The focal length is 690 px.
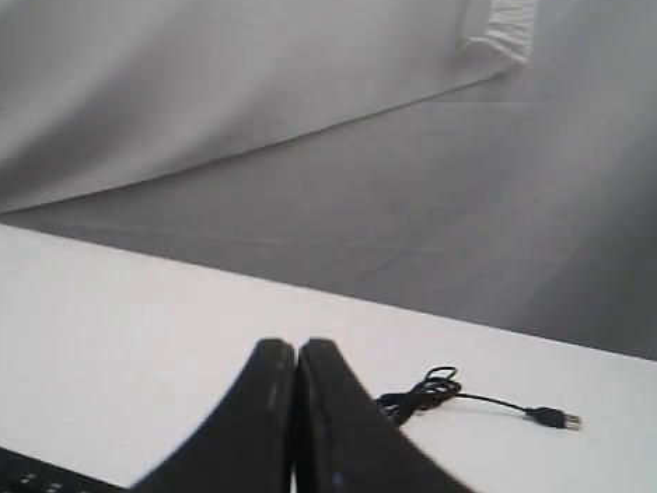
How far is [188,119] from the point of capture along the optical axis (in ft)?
3.951

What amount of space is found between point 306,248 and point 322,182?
13.3cm

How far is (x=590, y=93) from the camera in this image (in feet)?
3.475

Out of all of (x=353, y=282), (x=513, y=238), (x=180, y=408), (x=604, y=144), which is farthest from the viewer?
(x=353, y=282)

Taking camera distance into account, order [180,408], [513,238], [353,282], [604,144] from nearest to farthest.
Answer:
[180,408] → [604,144] → [513,238] → [353,282]

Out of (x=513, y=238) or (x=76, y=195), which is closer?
(x=513, y=238)

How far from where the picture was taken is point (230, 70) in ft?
3.776

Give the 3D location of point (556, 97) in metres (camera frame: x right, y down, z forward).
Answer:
(0.345, -0.227, 1.071)

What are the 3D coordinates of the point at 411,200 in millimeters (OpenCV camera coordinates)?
(140, -78, 1182)

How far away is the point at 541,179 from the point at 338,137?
333 mm

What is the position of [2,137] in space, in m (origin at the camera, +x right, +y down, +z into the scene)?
(-0.628, -0.209, 1.297)

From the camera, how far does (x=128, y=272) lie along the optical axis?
0.722 m

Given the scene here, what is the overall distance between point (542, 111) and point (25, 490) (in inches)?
36.33

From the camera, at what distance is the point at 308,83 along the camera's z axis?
3.718ft

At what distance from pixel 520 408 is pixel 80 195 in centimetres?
102.3

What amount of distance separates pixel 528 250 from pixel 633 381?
1.833 feet

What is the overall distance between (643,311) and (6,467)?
1.022 m

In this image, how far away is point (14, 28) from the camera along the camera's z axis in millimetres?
1207

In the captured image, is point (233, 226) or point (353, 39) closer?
point (353, 39)

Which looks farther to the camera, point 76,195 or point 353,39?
point 76,195

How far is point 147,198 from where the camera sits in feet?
4.285

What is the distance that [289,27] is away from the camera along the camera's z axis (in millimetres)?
1102

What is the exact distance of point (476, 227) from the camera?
1171mm
